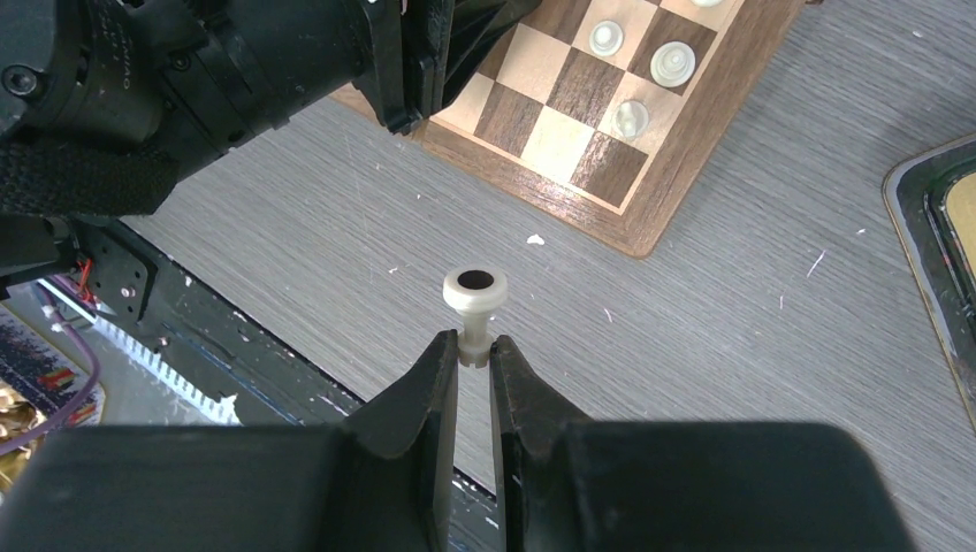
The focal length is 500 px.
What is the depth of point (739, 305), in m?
0.283
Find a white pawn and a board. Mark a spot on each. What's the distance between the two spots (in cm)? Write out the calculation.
White pawn: at (475, 284), depth ≈ 13.2 cm
Board: at (523, 131), depth ≈ 26.8 cm
Offset in the image plane ≈ 8.5 cm
Depth offset = 26.8 - 13.2 = 13.6 cm
Total distance = √(offset in the image plane² + depth offset²) = √(8.5² + 13.6²) = 16.0 cm
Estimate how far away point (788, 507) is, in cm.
3.0
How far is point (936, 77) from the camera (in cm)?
22.4
